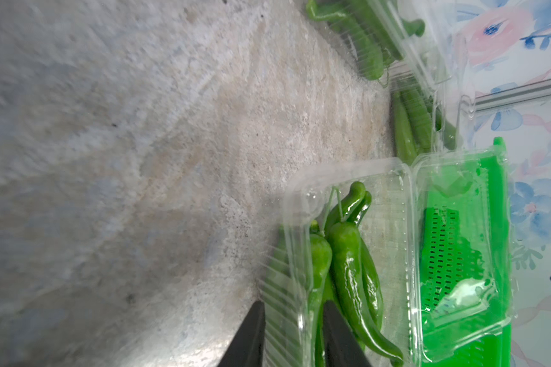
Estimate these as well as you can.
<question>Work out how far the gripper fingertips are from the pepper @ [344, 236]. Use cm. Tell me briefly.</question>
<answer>From the end effector fingertips to the pepper @ [344, 236] it is 5.4cm.</answer>
